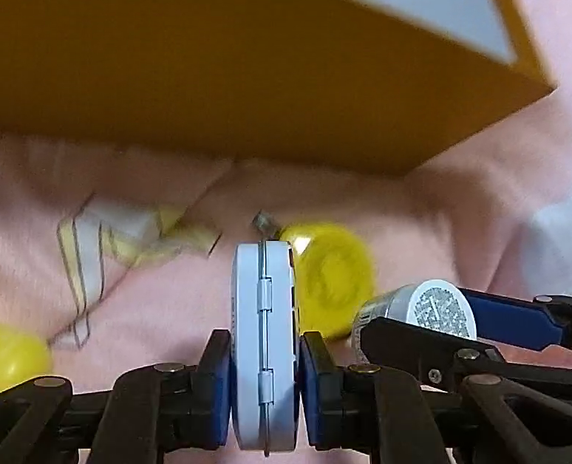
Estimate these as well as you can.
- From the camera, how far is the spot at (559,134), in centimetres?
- 27.4 centimetres
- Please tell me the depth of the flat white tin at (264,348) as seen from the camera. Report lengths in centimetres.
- 12.8 centimetres
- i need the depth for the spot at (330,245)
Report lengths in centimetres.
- 24.9 centimetres
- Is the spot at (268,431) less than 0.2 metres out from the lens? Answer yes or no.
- yes
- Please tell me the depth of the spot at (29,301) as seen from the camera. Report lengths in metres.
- 0.183 metres
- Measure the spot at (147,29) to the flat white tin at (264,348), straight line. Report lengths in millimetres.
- 103 millimetres
